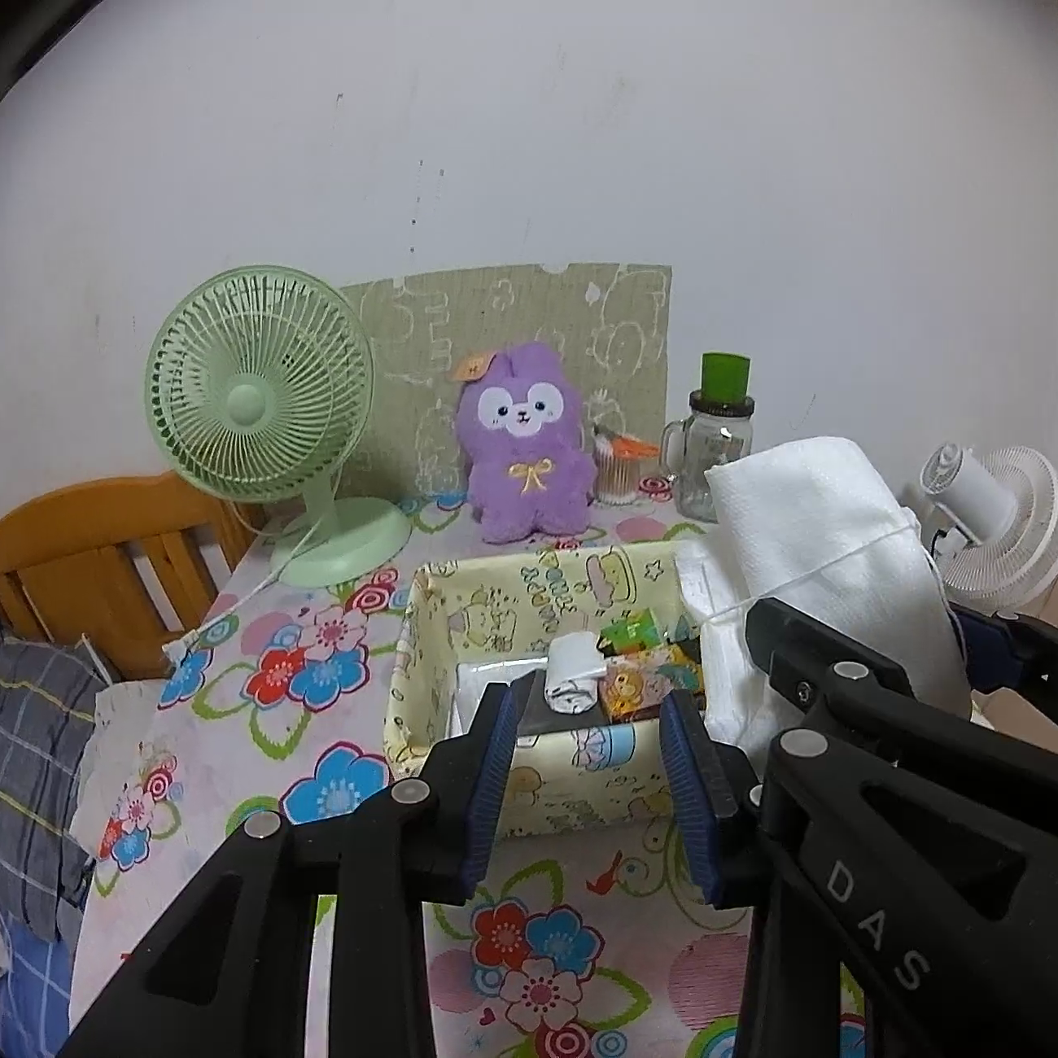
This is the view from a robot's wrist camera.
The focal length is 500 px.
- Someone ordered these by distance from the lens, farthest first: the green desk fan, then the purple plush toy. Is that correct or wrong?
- wrong
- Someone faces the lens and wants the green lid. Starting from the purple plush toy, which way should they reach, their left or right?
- left
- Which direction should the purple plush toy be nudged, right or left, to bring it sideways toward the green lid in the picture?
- right
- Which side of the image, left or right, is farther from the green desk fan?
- right
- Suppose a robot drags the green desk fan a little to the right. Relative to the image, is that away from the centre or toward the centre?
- toward the centre
